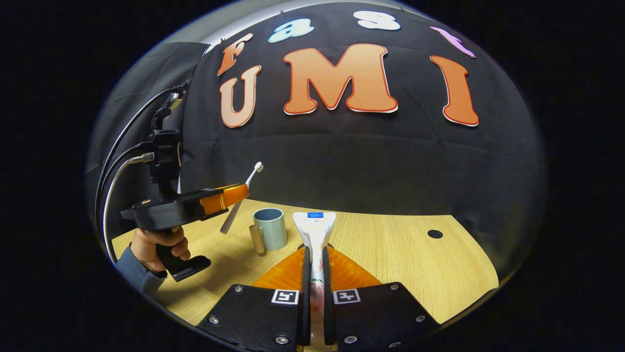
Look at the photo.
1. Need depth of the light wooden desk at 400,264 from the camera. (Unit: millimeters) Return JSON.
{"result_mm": 262}
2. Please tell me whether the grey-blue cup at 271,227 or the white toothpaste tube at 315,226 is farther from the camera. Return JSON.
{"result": "grey-blue cup"}
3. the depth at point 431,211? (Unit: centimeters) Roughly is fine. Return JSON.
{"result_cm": 43}
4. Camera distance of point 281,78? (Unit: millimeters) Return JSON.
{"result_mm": 431}
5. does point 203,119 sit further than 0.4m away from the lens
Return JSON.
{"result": true}
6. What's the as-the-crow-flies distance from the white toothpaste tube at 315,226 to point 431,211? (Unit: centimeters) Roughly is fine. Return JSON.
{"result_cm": 50}
